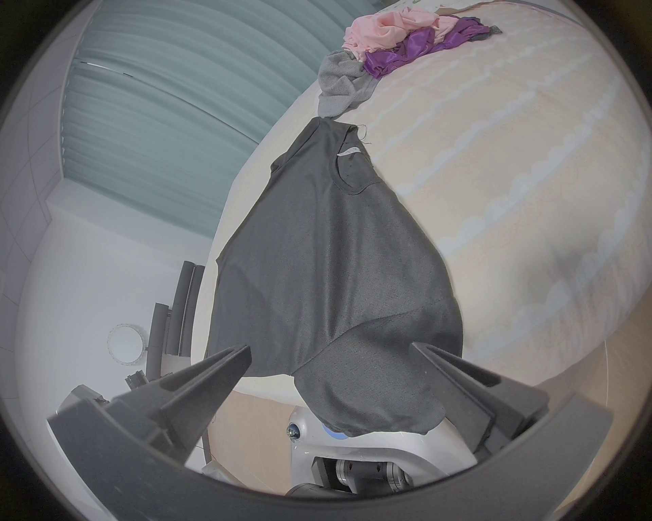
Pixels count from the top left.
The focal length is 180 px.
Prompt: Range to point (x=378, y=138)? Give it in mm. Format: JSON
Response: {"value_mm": 215}

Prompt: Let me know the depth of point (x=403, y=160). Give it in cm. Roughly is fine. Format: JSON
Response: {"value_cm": 18}

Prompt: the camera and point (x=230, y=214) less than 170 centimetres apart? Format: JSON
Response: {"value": true}

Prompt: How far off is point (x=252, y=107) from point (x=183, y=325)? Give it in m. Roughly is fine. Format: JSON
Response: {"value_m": 2.37}

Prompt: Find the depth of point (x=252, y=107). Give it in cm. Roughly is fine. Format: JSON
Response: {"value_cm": 111}

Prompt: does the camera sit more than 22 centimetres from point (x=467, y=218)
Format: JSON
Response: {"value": false}

